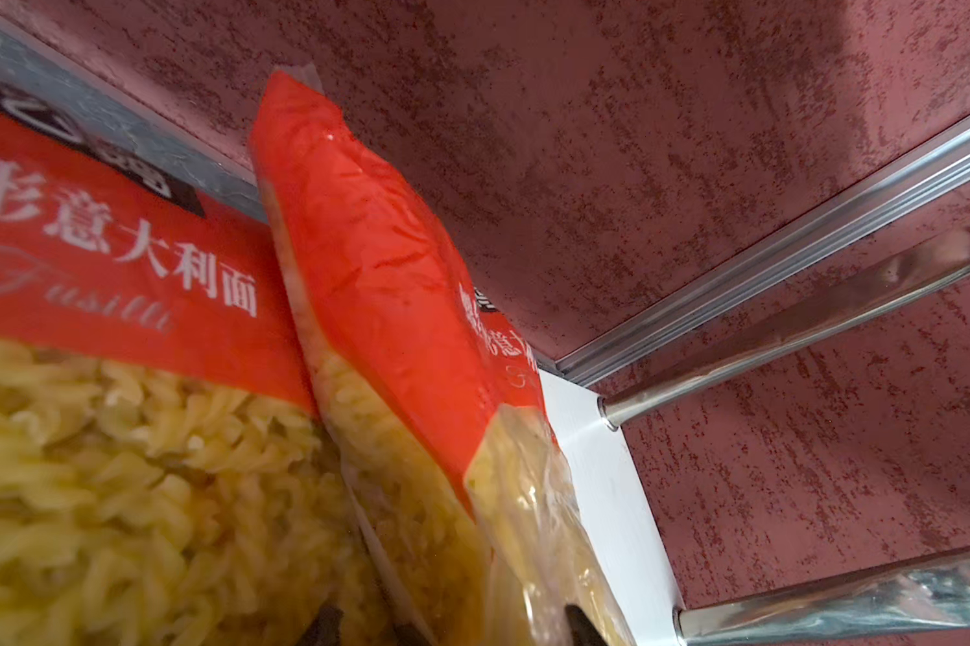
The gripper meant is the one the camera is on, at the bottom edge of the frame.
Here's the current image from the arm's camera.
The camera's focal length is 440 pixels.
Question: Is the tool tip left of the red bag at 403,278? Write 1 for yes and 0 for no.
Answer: 0

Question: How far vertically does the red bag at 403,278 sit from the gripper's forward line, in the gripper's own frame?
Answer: Up 6 centimetres.

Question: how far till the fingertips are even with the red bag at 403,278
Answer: 5 centimetres.

